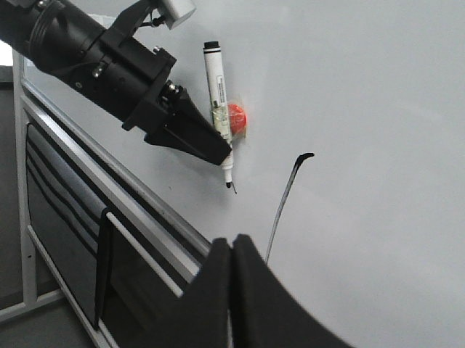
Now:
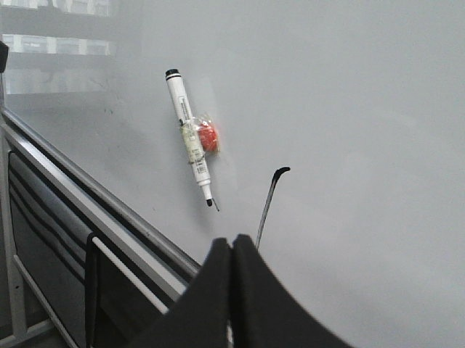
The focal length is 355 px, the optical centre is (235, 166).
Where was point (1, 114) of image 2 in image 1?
[21, 86]
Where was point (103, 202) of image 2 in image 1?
[119, 178]
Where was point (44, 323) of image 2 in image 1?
[54, 293]
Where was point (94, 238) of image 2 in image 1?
[108, 213]
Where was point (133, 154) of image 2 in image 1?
hidden
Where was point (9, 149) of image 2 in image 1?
[28, 121]
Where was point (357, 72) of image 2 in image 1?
[394, 57]
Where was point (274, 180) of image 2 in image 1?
[296, 166]
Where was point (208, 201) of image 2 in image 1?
[227, 184]
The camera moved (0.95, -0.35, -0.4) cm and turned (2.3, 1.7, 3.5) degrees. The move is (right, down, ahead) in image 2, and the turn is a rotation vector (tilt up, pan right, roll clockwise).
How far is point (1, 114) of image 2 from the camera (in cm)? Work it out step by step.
Same point in image 1: (21, 86)
Lens distortion: small
Without the rotation = (21, 86) rotated by (-2.3, -1.7, -3.5) degrees = (4, 113)
Parallax in x = 4 - 1 = 3 px, too small to triangulate
Estimated depth ≈ 81.5 cm
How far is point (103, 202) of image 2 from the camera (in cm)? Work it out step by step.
Same point in image 1: (119, 178)
Lens distortion: small
Without the rotation = (119, 178) rotated by (-2.3, -1.7, -3.5) degrees = (108, 200)
Parallax in x = 108 - 103 = 5 px, too small to triangulate
Estimated depth ≈ 55.0 cm
